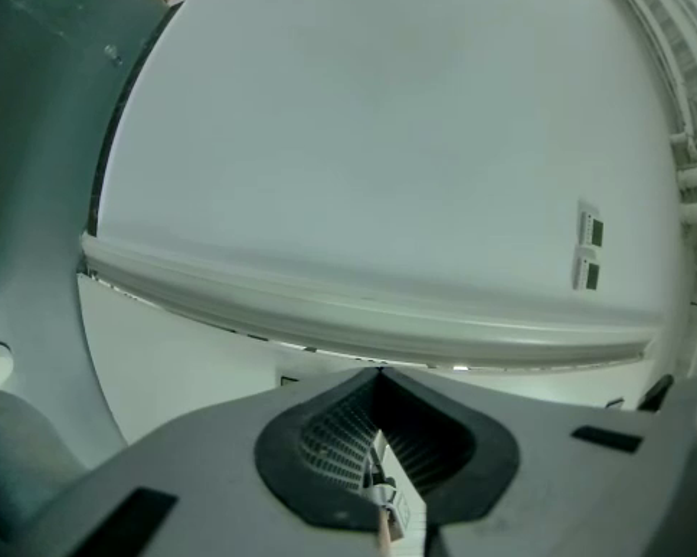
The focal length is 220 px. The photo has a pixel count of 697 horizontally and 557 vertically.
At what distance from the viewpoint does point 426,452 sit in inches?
3.08

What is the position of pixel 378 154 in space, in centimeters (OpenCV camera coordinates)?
(5.3, -23.6, 37.2)

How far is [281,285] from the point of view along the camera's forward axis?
1.333 ft

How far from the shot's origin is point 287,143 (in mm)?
379

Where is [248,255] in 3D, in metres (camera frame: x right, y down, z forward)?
(-0.198, -0.043, 0.413)

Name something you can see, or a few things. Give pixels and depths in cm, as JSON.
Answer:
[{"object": "plain white wall", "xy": [388, 134], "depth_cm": 36.5}]

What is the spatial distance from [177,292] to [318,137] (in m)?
0.437

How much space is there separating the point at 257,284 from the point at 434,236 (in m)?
0.351

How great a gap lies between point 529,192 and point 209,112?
745mm

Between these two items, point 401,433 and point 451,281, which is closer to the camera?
point 401,433

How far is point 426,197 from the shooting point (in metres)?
0.378

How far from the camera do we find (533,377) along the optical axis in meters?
0.393

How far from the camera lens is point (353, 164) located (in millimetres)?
378

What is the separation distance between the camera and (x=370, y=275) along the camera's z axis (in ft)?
1.321

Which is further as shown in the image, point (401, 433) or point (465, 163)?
point (465, 163)

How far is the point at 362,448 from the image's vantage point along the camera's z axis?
10.4 cm

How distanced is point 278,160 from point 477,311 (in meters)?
0.499
